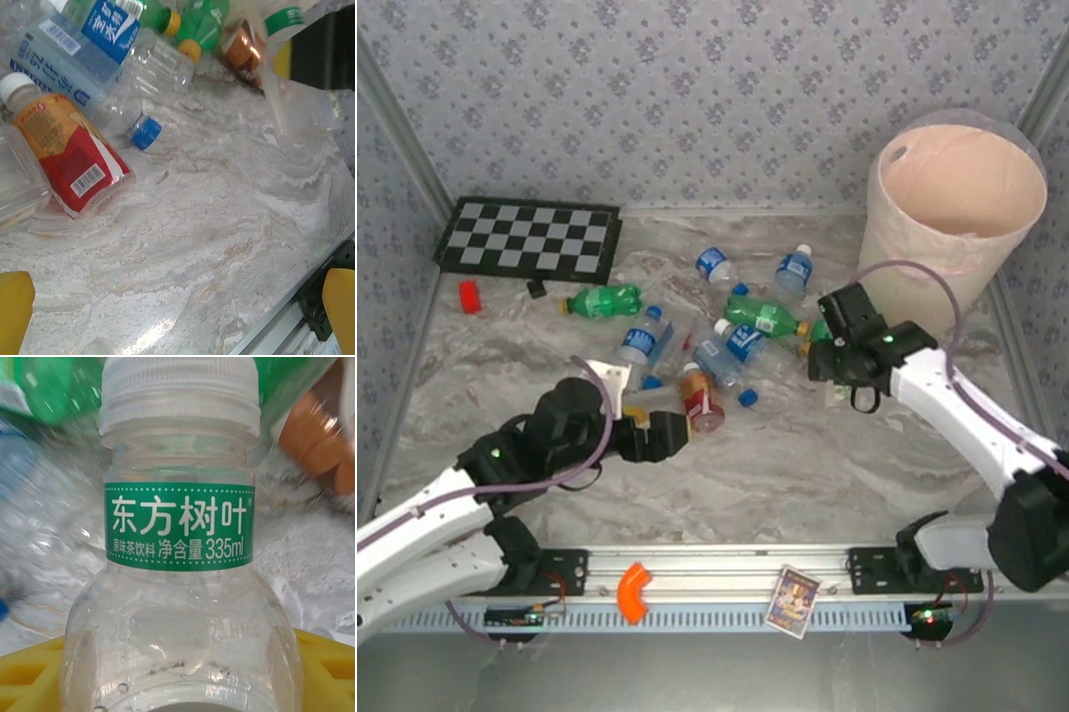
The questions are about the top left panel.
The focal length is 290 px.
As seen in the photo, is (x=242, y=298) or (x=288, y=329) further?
(x=288, y=329)

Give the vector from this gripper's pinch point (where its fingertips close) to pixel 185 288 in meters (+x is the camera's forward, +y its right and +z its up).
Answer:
(0.203, 0.009, -0.078)

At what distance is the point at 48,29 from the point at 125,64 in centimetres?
7.9

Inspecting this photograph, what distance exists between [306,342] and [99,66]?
1.327ft

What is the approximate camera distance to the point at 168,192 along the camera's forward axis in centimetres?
32.2

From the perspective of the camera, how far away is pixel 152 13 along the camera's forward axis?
34.1cm

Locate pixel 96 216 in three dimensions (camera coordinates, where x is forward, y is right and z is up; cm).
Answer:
(26.6, -7.4, -3.6)

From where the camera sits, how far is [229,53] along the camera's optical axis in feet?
1.407

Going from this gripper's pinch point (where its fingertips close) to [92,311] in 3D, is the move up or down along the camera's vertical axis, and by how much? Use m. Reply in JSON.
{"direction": "down", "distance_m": 0.076}

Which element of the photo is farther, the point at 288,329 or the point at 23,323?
the point at 288,329

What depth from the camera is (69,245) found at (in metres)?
0.244

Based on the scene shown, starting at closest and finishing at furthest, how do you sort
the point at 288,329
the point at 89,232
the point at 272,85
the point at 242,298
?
the point at 89,232 < the point at 272,85 < the point at 242,298 < the point at 288,329

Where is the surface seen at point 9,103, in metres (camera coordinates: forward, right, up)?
(0.234, -0.138, 0.061)

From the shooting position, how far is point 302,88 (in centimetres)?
27.4

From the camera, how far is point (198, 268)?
31.2cm

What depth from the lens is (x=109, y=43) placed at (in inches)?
10.85

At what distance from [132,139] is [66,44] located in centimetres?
10.0

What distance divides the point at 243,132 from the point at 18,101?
0.310 m

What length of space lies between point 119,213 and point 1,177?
0.399 ft

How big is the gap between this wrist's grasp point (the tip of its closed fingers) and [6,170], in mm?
142

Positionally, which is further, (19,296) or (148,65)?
(148,65)

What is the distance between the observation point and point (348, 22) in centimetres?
22.4

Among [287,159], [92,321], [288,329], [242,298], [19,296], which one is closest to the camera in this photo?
[19,296]

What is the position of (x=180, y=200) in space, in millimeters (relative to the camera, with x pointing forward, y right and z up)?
(328, 3, -26)

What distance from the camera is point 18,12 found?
0.229 metres

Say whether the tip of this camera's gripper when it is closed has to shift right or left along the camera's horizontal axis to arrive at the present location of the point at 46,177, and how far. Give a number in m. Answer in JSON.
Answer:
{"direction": "left", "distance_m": 0.094}

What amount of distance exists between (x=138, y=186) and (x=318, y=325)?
0.302m
